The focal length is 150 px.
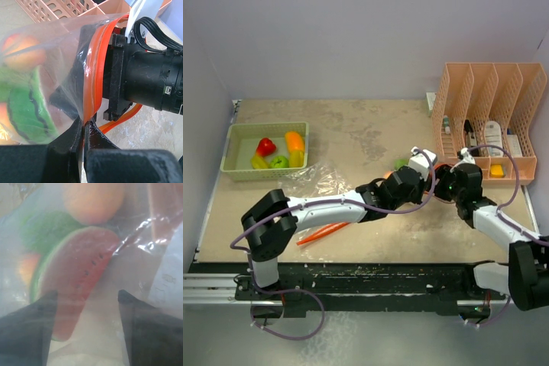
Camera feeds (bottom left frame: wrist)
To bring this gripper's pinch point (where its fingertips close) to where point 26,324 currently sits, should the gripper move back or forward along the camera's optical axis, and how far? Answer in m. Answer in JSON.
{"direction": "back", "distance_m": 0.074}

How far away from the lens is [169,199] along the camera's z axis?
0.535 feet

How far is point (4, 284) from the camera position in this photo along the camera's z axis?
1.196 feet

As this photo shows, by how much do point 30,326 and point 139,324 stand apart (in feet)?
0.205

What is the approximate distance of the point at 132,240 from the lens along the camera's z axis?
0.636 ft

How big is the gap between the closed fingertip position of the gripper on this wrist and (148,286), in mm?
82

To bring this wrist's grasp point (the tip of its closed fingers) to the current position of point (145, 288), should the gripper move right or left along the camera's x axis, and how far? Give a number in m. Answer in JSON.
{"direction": "right", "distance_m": 0.071}

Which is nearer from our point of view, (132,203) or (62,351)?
(132,203)

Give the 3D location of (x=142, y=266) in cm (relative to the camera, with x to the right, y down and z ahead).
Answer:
(6.4, -1.0, 18.7)

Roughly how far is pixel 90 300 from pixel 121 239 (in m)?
0.103

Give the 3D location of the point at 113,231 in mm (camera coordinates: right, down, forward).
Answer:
(31, -60, 209)

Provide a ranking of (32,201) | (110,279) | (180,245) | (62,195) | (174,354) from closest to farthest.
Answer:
(174,354), (180,245), (110,279), (62,195), (32,201)

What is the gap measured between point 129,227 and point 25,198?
0.832 ft

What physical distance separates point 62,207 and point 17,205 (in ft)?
0.495

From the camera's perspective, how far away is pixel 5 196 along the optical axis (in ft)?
1.201

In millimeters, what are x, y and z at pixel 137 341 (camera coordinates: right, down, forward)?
(28, 42, 93)

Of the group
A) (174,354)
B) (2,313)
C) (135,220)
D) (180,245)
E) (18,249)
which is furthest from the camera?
(2,313)

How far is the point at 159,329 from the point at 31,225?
31.6 cm

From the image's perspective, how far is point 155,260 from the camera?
179 mm

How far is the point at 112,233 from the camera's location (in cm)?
21.0

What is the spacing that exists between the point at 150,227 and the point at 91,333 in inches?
6.88

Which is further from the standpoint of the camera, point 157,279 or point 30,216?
point 30,216

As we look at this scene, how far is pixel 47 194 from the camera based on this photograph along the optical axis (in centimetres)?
28.2

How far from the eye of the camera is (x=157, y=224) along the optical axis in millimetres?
175

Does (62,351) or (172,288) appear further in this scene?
(62,351)

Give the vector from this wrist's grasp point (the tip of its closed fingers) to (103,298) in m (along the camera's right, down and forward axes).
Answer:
(0.022, 0.018, 0.072)

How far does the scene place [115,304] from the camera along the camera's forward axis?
8.36 inches
